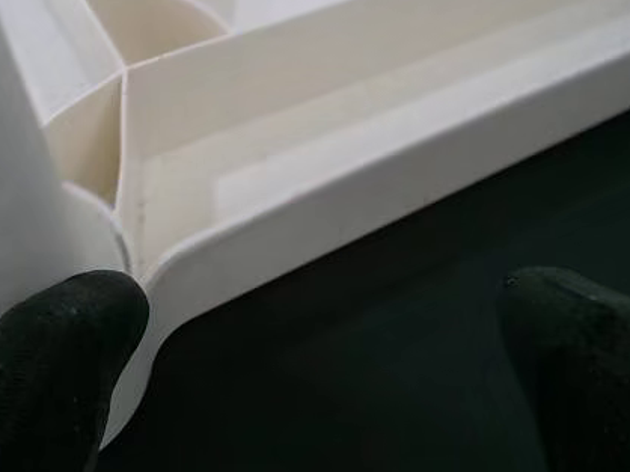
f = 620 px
What's the camera depth reading for the spot at <263, 459>? Report lengths in m. Digits only. -> 0.135
What's the camera depth reading for the spot at <354, 323>? Report lengths in m. Digits only. -> 0.161
What's the camera depth reading for the spot at <11, 193>? Report lengths in m. Digits only. -> 0.077
What's the camera depth reading for the spot at <558, 296>? Report lengths in m. Digits only. -> 0.088
What's the camera depth reading for the spot at <529, 327>? Report lengths in m. Digits only. -> 0.088
What's the camera depth reading for the spot at <511, 110>? Report lengths in m. Digits only. -> 0.166
